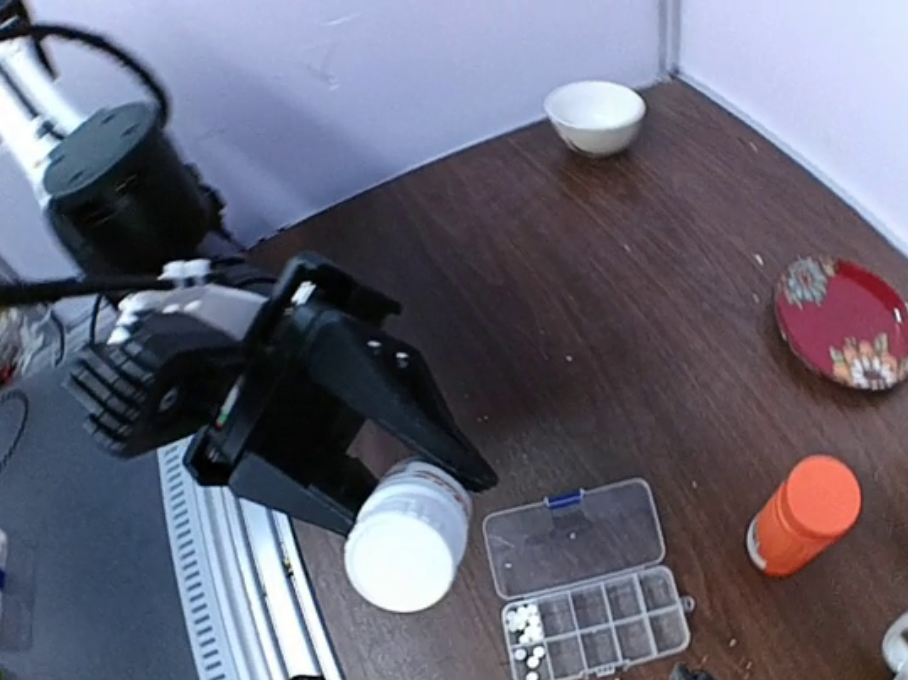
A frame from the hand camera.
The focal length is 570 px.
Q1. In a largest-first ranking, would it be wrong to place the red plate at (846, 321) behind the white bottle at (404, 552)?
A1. yes

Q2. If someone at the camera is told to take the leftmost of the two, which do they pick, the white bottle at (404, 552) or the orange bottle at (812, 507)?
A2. the white bottle

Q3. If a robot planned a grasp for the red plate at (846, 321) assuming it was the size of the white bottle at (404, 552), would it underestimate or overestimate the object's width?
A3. underestimate

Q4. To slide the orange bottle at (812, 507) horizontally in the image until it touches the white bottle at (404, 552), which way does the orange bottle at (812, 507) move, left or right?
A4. left

